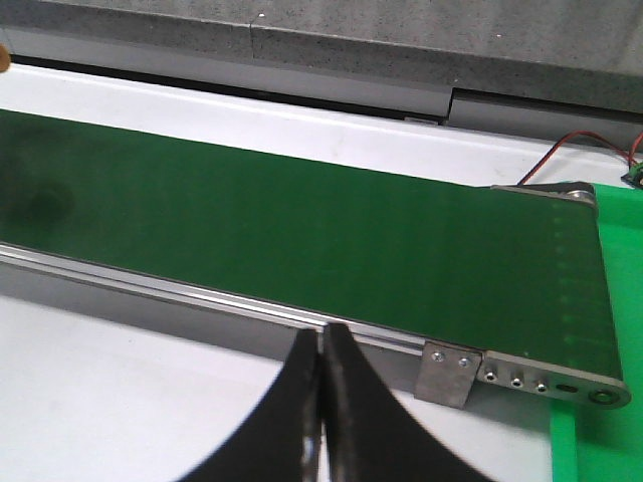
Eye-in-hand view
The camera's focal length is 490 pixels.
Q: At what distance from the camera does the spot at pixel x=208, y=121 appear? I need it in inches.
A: 22.9 in, roughly.
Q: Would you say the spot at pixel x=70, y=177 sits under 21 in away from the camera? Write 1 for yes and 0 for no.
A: 1
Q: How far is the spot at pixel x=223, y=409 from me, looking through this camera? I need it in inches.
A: Its depth is about 13.3 in.
